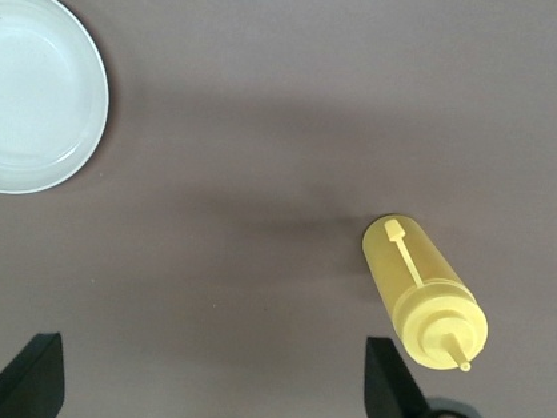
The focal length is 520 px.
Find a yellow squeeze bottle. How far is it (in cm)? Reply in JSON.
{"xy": [437, 316], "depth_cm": 36.5}
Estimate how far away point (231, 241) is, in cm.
53.2
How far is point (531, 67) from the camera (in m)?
0.481
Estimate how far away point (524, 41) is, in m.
0.475
